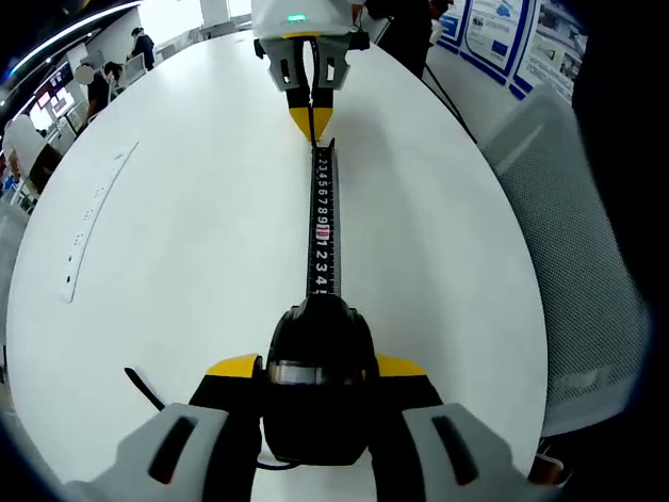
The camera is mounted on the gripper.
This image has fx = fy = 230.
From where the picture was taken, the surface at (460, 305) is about 16.7 centimetres away.
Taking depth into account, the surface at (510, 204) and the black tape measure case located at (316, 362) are 32.9 centimetres apart.
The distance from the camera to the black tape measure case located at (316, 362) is 7.1 centimetres.
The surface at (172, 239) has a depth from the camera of 17.4 centimetres.
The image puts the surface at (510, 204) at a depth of 24.4 centimetres.
